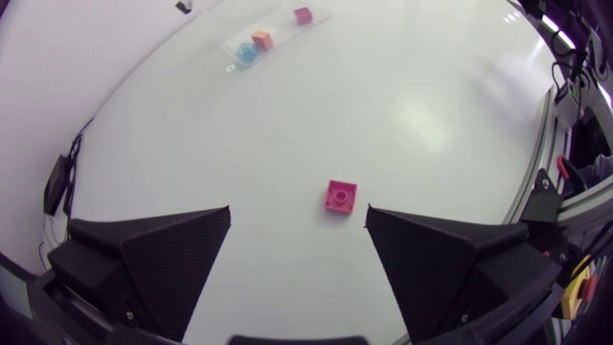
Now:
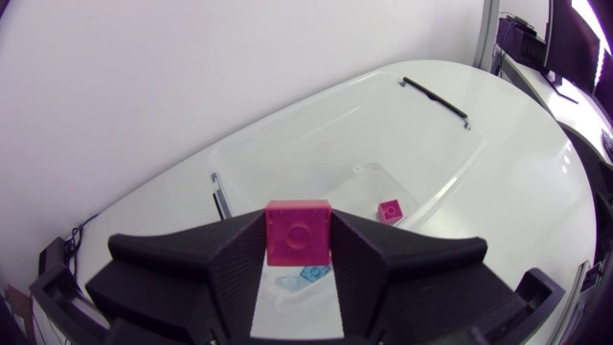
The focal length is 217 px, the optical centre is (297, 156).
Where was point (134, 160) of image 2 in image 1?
[123, 53]
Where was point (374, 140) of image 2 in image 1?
out of view
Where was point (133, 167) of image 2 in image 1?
[122, 59]
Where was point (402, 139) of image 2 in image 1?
out of view
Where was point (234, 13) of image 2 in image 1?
out of view
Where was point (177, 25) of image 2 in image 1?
out of view
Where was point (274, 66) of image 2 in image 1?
out of view
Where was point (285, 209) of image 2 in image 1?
moved
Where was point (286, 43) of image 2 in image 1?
out of view
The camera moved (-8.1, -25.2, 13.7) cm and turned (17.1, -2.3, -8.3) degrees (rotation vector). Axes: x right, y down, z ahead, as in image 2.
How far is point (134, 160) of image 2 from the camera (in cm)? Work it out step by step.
In image 1: (123, 53)
Lens distortion: too large to triangulate
Depth by eye ≈ 42.3 cm
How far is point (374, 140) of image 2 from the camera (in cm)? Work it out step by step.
In image 1: out of view, so can't triangulate
Depth by eye ≈ 37.2 cm
